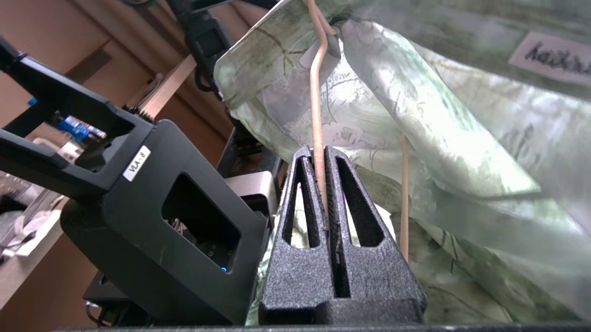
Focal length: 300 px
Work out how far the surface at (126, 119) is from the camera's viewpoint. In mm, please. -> Around 297 mm.
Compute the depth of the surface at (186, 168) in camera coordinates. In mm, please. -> About 345 mm from the camera.
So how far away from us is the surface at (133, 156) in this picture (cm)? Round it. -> I'd estimate 28 cm.
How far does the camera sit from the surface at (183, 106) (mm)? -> It's roughly 1586 mm from the lens.
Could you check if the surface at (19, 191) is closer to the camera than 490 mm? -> no
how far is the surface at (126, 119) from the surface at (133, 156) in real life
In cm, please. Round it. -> Somewhere around 4 cm.
